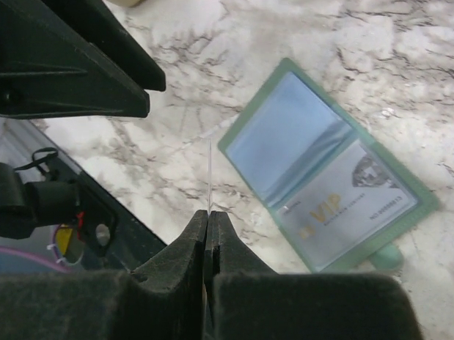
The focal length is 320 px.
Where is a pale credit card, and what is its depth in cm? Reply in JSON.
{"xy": [354, 198], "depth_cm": 23.6}
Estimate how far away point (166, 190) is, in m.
0.36
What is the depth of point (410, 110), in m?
0.22
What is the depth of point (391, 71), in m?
0.22
